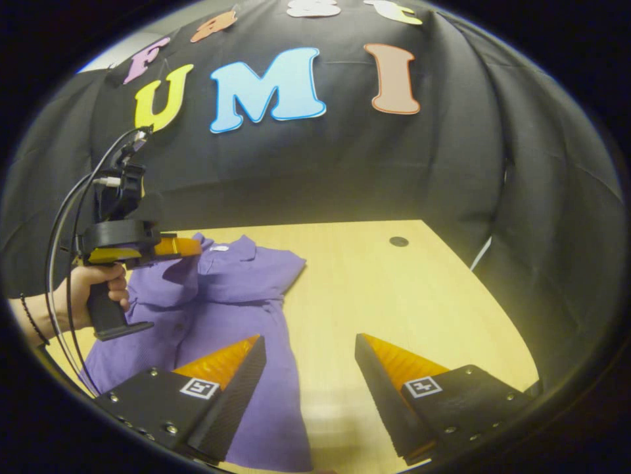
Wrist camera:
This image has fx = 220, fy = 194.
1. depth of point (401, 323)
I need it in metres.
Around 0.307 metres.
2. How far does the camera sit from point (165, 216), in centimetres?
Around 68.6 centimetres.
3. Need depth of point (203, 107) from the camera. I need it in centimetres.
Around 49.3 centimetres.
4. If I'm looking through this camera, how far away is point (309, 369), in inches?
Around 9.5 inches.
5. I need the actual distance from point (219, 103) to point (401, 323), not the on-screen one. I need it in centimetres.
Around 80.0 centimetres.
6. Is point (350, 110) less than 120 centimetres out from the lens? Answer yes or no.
Yes.
